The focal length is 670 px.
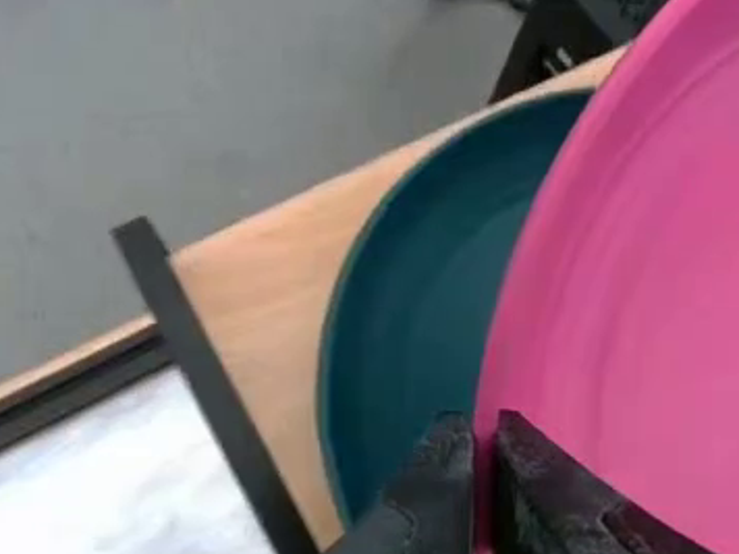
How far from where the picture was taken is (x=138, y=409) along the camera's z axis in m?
0.361

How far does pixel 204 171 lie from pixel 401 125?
36.2 centimetres

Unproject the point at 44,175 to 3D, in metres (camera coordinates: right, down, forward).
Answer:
(-0.548, -0.170, 1.190)

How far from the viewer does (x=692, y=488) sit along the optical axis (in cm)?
12.3

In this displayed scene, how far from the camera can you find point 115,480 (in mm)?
351

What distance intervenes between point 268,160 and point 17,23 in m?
0.510

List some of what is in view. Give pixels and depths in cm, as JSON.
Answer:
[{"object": "dark teal plate", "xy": [414, 297], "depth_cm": 19.0}]

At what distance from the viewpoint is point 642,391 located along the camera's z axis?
4.72 inches

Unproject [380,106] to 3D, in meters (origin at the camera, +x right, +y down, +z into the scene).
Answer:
(0.024, -0.313, 1.267)

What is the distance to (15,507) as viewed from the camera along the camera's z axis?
1.133 feet

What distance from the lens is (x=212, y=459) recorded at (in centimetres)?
35.5

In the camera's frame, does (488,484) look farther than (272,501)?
No

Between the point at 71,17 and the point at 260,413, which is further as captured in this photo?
the point at 71,17

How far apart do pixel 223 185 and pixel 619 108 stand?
1.145 meters

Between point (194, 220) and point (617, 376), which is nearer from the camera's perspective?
point (617, 376)

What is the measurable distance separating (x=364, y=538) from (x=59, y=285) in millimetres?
1189

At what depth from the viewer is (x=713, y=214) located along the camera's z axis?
119 millimetres

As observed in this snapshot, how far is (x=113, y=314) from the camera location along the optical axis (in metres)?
1.128
